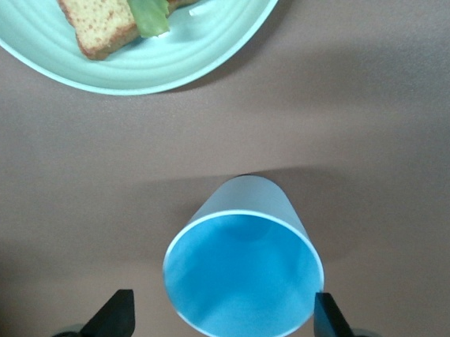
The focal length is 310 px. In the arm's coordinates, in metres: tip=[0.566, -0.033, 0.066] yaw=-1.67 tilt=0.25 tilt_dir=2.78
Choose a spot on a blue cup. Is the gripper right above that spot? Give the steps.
Blue cup: at (243, 267)
Where the gripper would land: (231, 271)
Gap right in the image: about 0.006 m
Gap up in the image: about -0.003 m
Image right, in the arm's axes = (cos(yaw), sin(yaw)) = (cos(-1.67), sin(-1.67)) = (-0.099, -0.995)
Image up, in the arm's axes = (-sin(yaw), cos(yaw)) = (0.995, -0.099)
Move = gap right * image right + gap up * image up = 0.006 * (-0.099, -0.995) + (-0.003) * (0.995, -0.099) = (-0.004, -0.006) m
New position = tip + move = (0.566, -0.033) + (-0.004, -0.006) = (0.562, -0.039) m
Length of the move = sqrt((-0.004)^2 + (-0.006)^2) = 0.007 m
Lined up (within 0.02 m)? 0.007 < 0.02, so yes
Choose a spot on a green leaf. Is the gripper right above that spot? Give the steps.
Green leaf: at (151, 14)
Where the gripper would land: (231, 271)
Gap right in the image: about -0.035 m
Gap up in the image: about 0.147 m
Image right, in the arm's axes = (cos(yaw), sin(yaw)) = (cos(-1.67), sin(-1.67)) = (-0.099, -0.995)
Image up, in the arm's axes = (-sin(yaw), cos(yaw)) = (0.995, -0.099)
Move = gap right * image right + gap up * image up = -0.035 * (-0.099, -0.995) + 0.147 * (0.995, -0.099) = (0.150, 0.020) m
New position = tip + move = (0.566, -0.033) + (0.150, 0.020) = (0.716, -0.013) m
Length of the move = sqrt(0.150^2 + 0.020^2) = 0.151 m
Lined up (within 0.02 m)? 0.151 >= 0.02, so no
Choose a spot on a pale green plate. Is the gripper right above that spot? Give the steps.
Pale green plate: at (140, 70)
Where the gripper would land: (231, 271)
Gap right in the image: about -0.053 m
Gap up in the image: about 0.123 m
Image right, in the arm's axes = (cos(yaw), sin(yaw)) = (cos(-1.67), sin(-1.67)) = (-0.099, -0.995)
Image up, in the arm's axes = (-sin(yaw), cos(yaw)) = (0.995, -0.099)
Move = gap right * image right + gap up * image up = -0.053 * (-0.099, -0.995) + 0.123 * (0.995, -0.099) = (0.128, 0.041) m
New position = tip + move = (0.566, -0.033) + (0.128, 0.041) = (0.694, 0.008) m
Length of the move = sqrt(0.128^2 + 0.041^2) = 0.134 m
Lined up (within 0.02 m)? 0.134 >= 0.02, so no
